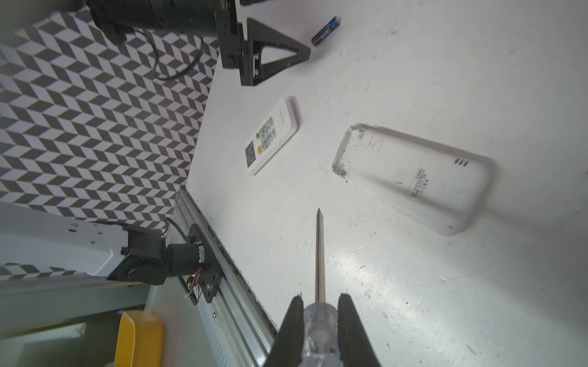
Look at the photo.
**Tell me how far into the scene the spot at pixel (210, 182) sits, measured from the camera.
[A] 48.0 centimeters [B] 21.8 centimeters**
A

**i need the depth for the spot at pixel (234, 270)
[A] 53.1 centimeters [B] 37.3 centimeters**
B

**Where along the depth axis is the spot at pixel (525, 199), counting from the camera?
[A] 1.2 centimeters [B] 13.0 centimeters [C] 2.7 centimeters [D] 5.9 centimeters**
B

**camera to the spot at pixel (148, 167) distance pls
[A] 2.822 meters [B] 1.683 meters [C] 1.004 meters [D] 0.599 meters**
D

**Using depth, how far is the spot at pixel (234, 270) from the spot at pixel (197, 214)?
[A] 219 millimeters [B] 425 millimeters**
A

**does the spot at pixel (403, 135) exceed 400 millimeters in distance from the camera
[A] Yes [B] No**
B

